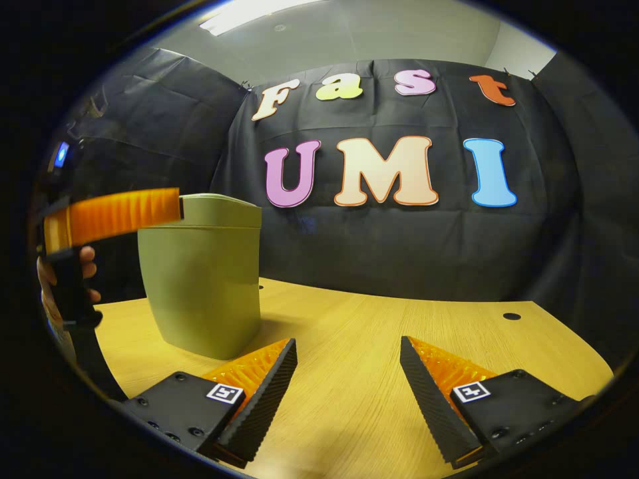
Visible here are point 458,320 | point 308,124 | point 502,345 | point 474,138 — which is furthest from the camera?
point 308,124

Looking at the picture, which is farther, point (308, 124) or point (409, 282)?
point (308, 124)

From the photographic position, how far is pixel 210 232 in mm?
277

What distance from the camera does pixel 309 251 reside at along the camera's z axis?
2.854 ft

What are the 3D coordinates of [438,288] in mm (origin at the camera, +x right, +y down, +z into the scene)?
(404, 192, 628)

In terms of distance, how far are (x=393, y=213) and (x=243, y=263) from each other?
0.535 metres

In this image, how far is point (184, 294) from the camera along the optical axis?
269 millimetres

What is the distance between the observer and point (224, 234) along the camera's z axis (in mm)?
302

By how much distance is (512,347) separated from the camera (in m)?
0.232

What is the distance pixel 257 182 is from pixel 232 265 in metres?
0.798

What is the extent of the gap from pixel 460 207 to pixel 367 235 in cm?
35.2

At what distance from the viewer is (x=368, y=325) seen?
18.61 inches

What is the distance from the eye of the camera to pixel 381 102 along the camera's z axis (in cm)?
71.7

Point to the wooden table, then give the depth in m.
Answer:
(377, 372), 0.272 m

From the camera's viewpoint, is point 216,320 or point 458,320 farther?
point 458,320

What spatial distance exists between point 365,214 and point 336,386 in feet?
2.080

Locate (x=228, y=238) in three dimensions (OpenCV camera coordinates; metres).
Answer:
(-0.145, -0.003, 0.314)

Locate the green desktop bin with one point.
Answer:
(204, 279)

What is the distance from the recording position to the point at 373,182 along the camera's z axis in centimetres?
73.0
